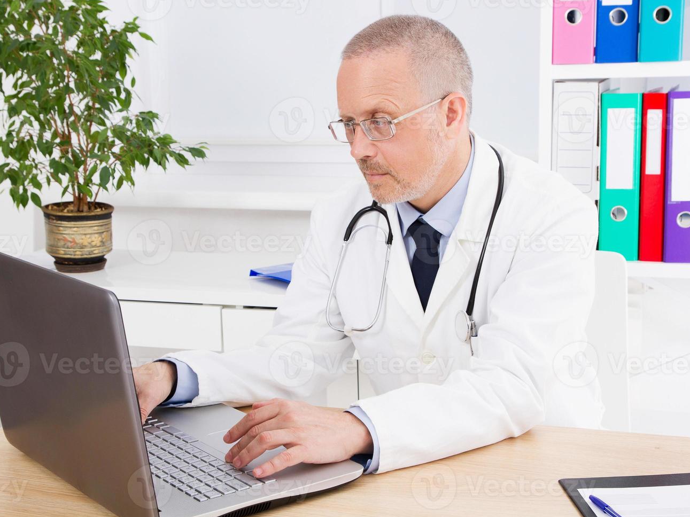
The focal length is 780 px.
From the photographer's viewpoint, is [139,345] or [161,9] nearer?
[139,345]

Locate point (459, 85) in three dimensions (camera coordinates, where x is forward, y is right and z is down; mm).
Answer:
(1331, 195, -293)

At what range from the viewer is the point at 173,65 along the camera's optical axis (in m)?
2.43

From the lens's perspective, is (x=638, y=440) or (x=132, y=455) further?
(x=638, y=440)

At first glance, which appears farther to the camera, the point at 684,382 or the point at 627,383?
the point at 684,382

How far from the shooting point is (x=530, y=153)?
2.23 metres

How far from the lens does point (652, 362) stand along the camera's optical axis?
205cm

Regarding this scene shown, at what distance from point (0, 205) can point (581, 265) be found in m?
1.80

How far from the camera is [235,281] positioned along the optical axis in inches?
77.0

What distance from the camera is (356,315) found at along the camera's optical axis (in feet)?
4.51

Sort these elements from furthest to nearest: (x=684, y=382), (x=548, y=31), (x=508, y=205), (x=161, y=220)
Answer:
(x=161, y=220)
(x=684, y=382)
(x=548, y=31)
(x=508, y=205)

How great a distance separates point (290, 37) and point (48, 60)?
2.43ft

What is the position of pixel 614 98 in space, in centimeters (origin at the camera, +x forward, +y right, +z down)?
(173, 59, -35)

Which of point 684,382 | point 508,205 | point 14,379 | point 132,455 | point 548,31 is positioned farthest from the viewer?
point 684,382

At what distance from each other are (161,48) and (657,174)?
151 centimetres

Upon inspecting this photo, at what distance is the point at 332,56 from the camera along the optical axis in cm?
230

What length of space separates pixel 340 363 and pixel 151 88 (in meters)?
1.40

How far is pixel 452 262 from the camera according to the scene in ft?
4.24

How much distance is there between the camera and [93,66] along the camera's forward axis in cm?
189

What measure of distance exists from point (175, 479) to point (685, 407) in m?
1.63

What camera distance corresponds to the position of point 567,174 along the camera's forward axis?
70.5 inches

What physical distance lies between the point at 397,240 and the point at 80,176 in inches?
43.5

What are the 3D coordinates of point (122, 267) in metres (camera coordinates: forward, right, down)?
(2.12, -0.61, 0.02)
